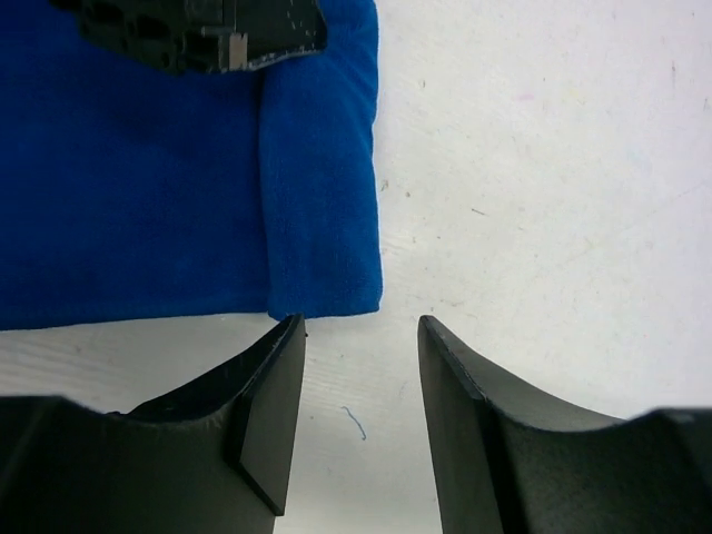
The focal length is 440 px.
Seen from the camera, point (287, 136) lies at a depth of 0.194 m.
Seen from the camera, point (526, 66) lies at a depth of 0.281 m.
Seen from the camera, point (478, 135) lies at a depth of 0.270 m.
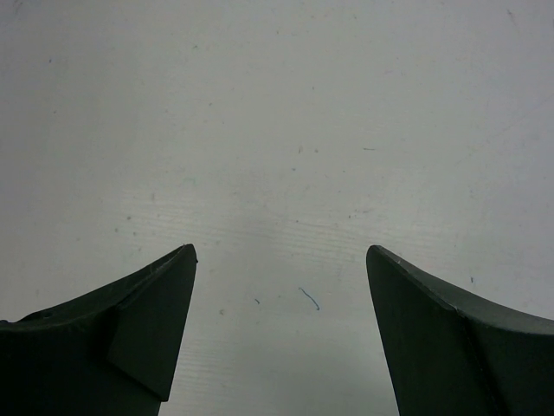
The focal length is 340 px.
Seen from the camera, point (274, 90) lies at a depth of 0.334 m.
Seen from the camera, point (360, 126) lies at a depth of 0.319 m.
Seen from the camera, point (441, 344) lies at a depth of 0.080 m.
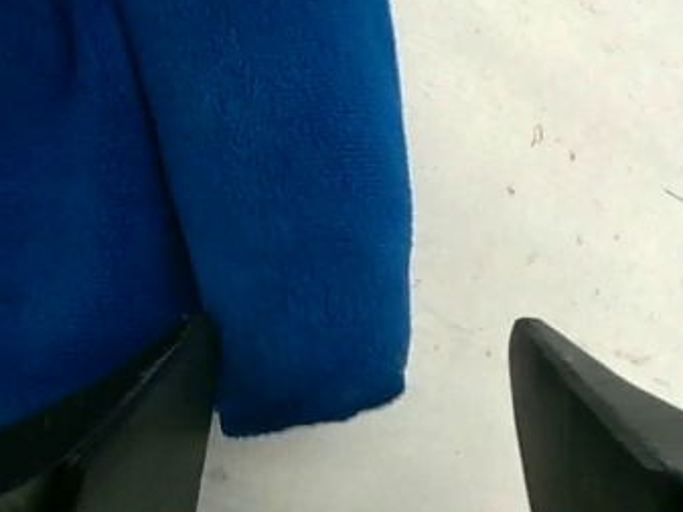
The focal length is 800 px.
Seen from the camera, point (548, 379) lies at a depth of 0.121 m.
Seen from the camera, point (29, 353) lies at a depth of 0.168 m.
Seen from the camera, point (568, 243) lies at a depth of 0.247 m.
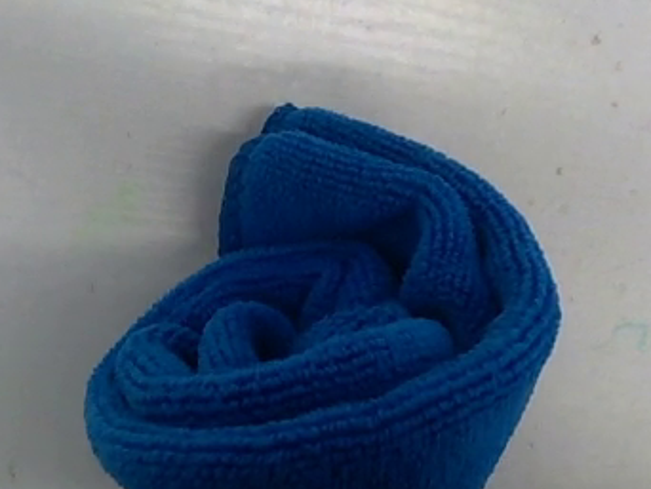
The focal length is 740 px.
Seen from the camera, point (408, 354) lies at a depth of 0.091 m.
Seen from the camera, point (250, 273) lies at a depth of 0.118 m.
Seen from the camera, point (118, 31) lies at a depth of 0.142 m.
